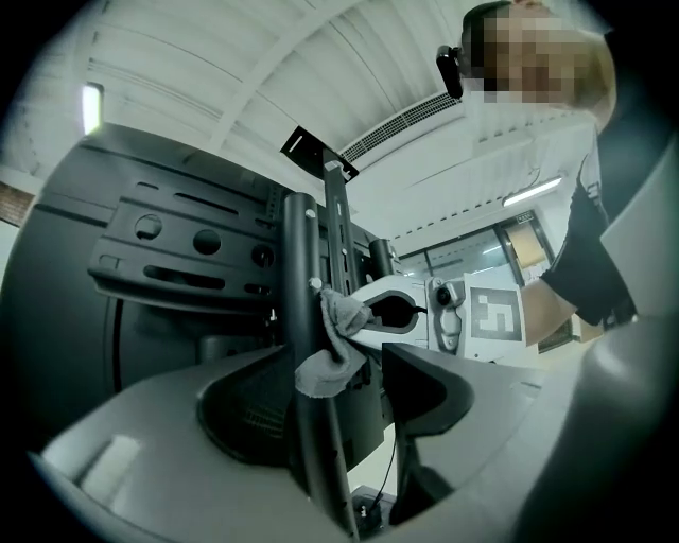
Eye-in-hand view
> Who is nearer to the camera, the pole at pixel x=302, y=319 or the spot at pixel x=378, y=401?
pole at pixel x=302, y=319
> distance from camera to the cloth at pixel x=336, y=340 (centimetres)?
15
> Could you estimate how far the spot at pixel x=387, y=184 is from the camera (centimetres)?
157
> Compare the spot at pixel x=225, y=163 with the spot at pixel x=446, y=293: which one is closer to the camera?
spot at pixel x=446, y=293
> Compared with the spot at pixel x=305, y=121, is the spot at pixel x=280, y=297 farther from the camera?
No.
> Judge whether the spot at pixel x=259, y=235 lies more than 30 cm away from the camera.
No.
